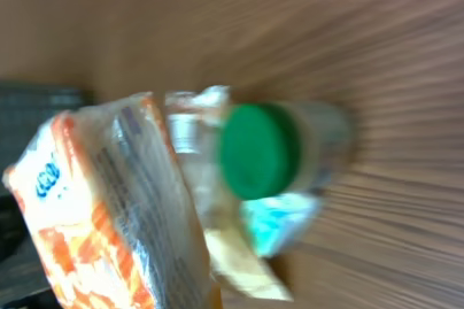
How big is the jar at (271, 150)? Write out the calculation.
Real size: about 9.7 cm
Opposite edges: (218, 154), (350, 145)
Size in the image = sqrt((350 - 218)^2 + (154 - 145)^2) = 132 px
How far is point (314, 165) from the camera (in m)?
0.249
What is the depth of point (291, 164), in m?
0.230
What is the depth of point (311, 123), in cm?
24.5
